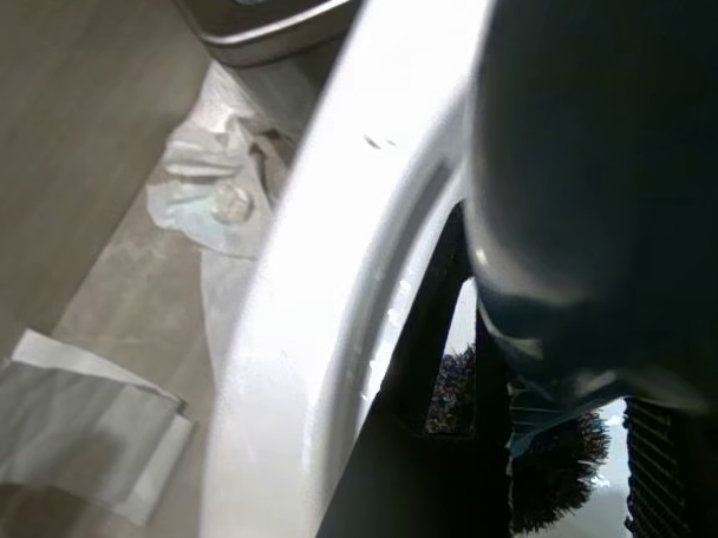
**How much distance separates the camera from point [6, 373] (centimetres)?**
57.3 centimetres.

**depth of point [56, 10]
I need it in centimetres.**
61.6 centimetres.

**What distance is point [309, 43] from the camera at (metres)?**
0.485 metres.

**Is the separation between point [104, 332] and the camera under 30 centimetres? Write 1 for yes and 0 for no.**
0

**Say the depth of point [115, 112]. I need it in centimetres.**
72.7 centimetres.

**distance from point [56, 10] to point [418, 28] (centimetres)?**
40.6 centimetres.

